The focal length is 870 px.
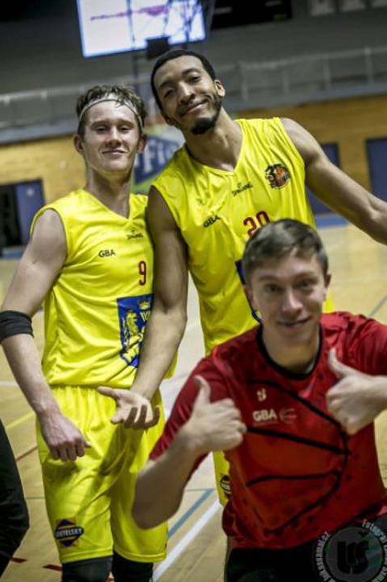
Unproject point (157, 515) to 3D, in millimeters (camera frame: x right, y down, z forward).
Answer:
(-92, 580, 2243)

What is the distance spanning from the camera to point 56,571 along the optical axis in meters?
4.26

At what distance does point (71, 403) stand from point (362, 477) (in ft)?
3.83

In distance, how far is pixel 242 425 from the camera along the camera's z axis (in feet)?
7.03

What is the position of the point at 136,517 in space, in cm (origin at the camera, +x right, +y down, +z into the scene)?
(-15, 59, 226)

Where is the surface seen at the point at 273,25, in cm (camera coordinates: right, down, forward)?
(249, -827, 2687)

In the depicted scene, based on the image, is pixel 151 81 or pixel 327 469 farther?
pixel 151 81

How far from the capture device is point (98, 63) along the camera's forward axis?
91.4ft

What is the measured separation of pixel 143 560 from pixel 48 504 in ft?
1.30

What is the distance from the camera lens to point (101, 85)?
3460 mm

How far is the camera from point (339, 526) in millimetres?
2378

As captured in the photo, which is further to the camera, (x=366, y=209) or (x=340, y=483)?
(x=366, y=209)

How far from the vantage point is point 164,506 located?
2.23 metres

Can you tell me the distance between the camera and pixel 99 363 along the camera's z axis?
3.16m

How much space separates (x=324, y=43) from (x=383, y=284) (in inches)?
653

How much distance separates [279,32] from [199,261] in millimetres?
25018

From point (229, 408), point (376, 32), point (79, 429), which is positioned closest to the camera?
point (229, 408)

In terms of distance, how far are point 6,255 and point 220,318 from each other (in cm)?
2390

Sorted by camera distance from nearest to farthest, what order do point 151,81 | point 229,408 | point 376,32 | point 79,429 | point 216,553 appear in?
point 229,408, point 79,429, point 151,81, point 216,553, point 376,32

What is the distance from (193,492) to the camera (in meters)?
5.13

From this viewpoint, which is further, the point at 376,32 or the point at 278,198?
the point at 376,32

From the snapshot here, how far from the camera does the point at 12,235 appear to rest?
1125 inches

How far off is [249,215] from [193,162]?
32cm
